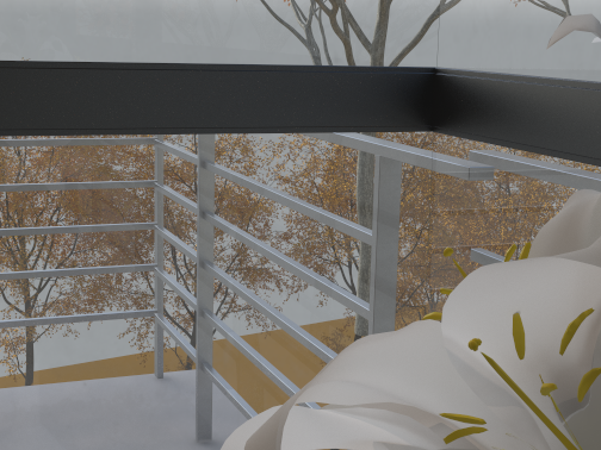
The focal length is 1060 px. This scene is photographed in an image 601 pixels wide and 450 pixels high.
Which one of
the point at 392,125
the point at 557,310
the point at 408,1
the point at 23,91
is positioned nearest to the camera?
the point at 557,310

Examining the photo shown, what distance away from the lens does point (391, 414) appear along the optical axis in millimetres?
337

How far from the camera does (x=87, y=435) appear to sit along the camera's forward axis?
6745mm

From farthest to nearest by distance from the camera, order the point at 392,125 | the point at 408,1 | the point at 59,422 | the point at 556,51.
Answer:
the point at 59,422 → the point at 408,1 → the point at 556,51 → the point at 392,125

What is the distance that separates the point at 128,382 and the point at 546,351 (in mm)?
7336

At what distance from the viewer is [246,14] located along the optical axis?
13.3 ft

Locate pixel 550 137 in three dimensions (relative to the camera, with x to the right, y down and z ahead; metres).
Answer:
(0.30, -0.11, 1.27)

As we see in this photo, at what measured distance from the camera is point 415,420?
13.2 inches

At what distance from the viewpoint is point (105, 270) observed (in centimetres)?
724

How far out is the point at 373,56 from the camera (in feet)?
73.7

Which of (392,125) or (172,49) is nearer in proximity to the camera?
(392,125)

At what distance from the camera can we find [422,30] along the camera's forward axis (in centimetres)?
2356

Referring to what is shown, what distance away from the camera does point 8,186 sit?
7.05 meters

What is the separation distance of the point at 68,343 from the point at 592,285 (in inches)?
137

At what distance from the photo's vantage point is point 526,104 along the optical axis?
1315mm

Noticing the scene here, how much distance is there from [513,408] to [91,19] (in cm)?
367

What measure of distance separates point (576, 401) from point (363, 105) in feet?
3.93

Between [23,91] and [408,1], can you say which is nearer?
[23,91]

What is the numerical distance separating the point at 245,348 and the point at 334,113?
222 inches

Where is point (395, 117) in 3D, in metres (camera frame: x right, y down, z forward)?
(0.14, -0.16, 1.52)

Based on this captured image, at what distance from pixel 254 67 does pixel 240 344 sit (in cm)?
572

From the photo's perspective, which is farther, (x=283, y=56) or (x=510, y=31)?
(x=283, y=56)

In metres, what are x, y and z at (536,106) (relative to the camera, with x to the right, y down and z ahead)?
(0.29, -0.15, 1.30)
